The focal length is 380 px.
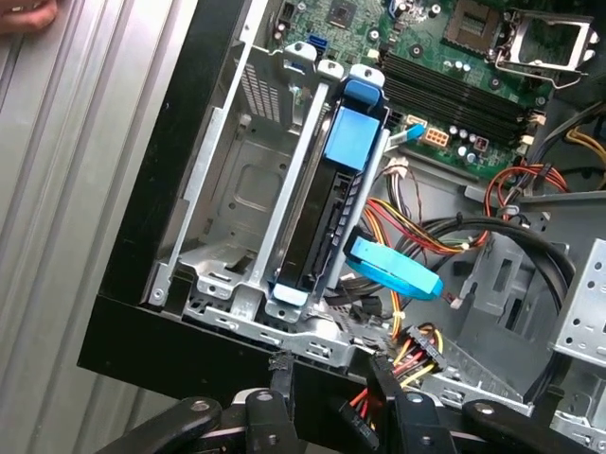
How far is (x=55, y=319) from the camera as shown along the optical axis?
337 millimetres

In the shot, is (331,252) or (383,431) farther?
(331,252)

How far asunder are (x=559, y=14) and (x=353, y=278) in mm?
281

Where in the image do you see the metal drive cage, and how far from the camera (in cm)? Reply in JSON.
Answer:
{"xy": [227, 189], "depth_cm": 33.4}

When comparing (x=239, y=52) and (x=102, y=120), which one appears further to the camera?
(x=102, y=120)

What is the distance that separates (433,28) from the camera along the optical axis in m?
0.321

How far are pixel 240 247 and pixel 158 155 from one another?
0.573 feet

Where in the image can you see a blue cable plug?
(392, 270)

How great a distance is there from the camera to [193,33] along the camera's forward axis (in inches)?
6.36

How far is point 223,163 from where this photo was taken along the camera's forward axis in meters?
0.329

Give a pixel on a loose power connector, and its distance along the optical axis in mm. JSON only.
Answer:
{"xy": [416, 345], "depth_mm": 176}

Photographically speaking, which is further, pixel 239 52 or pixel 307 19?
pixel 307 19

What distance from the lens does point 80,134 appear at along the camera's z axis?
0.330 meters

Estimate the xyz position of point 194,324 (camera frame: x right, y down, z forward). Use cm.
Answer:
(-4.9, 4.3, 17.1)

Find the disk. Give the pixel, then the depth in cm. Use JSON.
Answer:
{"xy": [322, 227], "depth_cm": 18.8}

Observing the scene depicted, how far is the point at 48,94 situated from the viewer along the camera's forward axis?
32.8 cm

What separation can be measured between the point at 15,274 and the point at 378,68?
1.206 feet

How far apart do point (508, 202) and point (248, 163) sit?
0.742 feet

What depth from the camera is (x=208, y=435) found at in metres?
0.095

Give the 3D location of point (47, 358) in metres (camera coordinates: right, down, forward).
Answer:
(-0.233, 0.116, 0.338)

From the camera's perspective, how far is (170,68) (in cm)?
33.1
